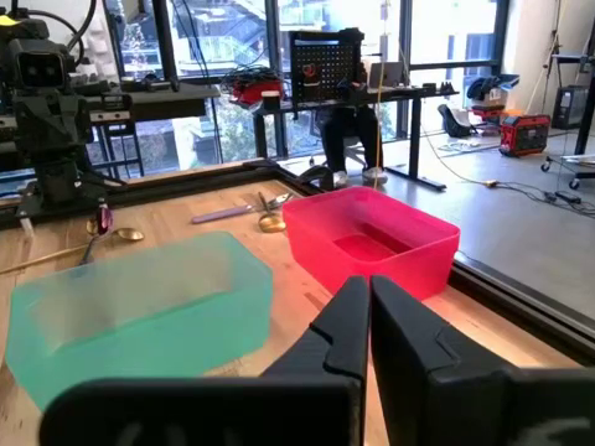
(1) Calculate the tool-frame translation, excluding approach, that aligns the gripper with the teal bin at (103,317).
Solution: Left 21.6cm; down 15.1cm.
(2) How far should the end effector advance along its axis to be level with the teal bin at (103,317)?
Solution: 21.5cm.
